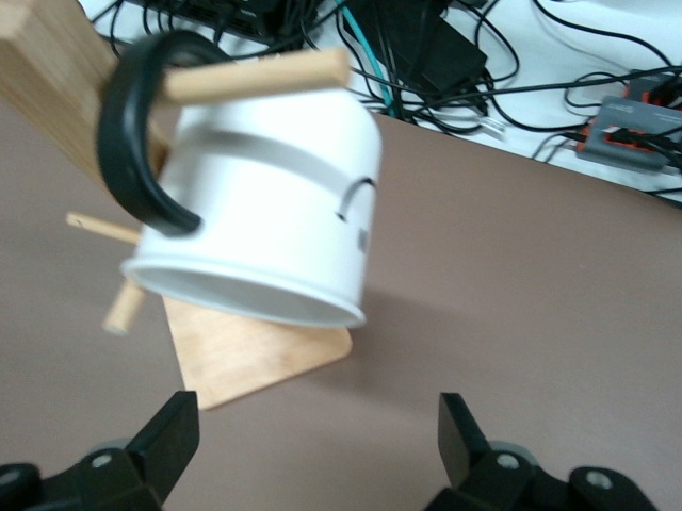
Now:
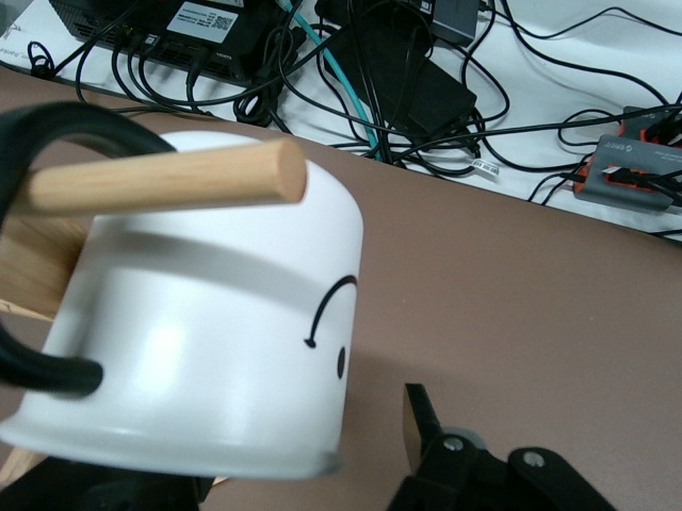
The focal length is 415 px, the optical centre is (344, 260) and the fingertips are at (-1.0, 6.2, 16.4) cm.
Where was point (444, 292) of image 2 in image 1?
[450, 239]
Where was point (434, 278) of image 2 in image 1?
[441, 226]
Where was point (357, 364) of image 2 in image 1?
[370, 301]
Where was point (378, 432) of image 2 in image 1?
[388, 361]
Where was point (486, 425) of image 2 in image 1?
[480, 355]
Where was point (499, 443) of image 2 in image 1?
[491, 371]
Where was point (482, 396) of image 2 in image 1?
[479, 331]
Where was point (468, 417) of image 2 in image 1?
[465, 349]
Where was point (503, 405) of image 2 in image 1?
[497, 339]
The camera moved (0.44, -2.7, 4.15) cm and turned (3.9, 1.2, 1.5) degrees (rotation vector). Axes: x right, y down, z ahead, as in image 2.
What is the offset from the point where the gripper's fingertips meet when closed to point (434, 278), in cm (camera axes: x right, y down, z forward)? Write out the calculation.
Same point in image 1: (441, 226)
Lens distortion: small
Without the rotation = (441, 226) rotated by (-3.9, -1.2, -1.5) degrees = (431, 252)
Parallax in y = 252 - 278 = -26 px
Pixels from centre = 252 - 260 = -8 px
Depth = (focal length × move down - pixels from centre × move ahead) / parallax = (415 × (-2.7) - (-8) × 4.15) / (-26) = (-1120.5 - (-33.2)) / (-26) = -1087.3 / (-26) = 41.8 cm
Right of the camera = (x - centre x) × depth / focal length = (434 - 344) × 41.8 / 415 = 9.1 cm
Down from the camera = (y - centre y) × depth / focal length = (278 - 260) × 41.8 / 415 = 1.8 cm
Offset = (right, down, depth) - fingertips = (9.1, 1.8, 41.8) - (-1.0, 6.2, 16.4) = (10.1, -4.4, 25.4) cm
Between the fingers? no
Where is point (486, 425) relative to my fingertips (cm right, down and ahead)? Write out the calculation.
Same point in image 1: (480, 355)
Lens distortion: small
Without the rotation = (480, 355) rotated by (-3.9, -1.2, -1.5) degrees = (476, 381)
Parallax in y = 381 - 425 = -44 px
Pixels from centre = 381 - 260 = 121 px
Depth = (focal length × move down - pixels from centre × move ahead) / parallax = (415 × (-2.7) - 121 × 4.15) / (-44) = (-1120.5 - 502.15) / (-44) = -1622.65 / (-44) = 36.9 cm
Right of the camera ≈ 12.7 cm
Down from the camera ≈ 14.8 cm
Offset = (right, down, depth) - fingertips = (12.7, 14.8, 36.9) - (-1.0, 6.2, 16.4) = (13.7, 8.6, 20.5) cm
Between the fingers? no
